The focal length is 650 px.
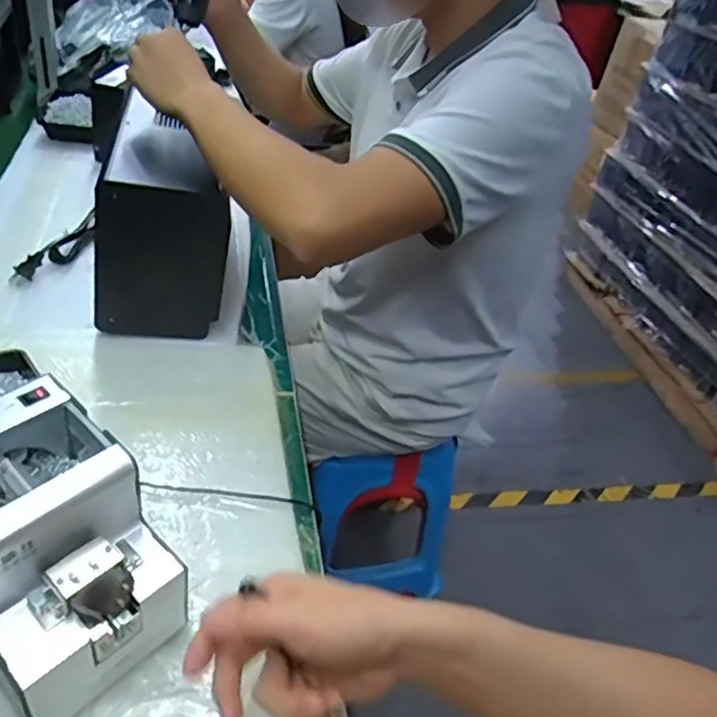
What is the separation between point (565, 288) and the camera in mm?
2503

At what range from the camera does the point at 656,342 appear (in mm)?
2064

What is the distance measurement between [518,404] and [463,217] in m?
1.36

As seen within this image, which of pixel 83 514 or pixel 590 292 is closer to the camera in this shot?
pixel 83 514

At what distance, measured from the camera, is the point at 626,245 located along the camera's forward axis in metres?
2.23

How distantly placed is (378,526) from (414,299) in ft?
2.91

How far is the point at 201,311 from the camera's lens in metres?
0.76

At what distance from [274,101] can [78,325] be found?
1.690 feet

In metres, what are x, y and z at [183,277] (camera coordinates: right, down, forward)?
(-0.202, -0.093, 0.731)

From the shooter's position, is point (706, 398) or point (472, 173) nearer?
point (472, 173)

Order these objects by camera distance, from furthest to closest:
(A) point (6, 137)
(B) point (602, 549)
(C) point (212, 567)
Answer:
(B) point (602, 549) > (A) point (6, 137) > (C) point (212, 567)

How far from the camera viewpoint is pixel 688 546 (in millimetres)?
1764

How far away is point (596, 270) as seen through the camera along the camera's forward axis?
237.6 cm

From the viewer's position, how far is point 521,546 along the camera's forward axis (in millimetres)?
1677

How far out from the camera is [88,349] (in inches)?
28.71

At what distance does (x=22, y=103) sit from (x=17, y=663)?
4.259 ft

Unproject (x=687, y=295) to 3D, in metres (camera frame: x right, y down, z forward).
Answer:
(0.933, -0.182, 1.919)

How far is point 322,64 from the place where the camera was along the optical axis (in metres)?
1.05

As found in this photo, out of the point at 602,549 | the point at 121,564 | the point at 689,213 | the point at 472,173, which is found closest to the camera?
the point at 121,564

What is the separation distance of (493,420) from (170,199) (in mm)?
1340

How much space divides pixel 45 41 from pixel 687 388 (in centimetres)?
184.6

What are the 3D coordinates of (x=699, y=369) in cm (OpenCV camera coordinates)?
(94.4, 2.9, 188.2)

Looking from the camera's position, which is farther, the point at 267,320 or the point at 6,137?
the point at 6,137
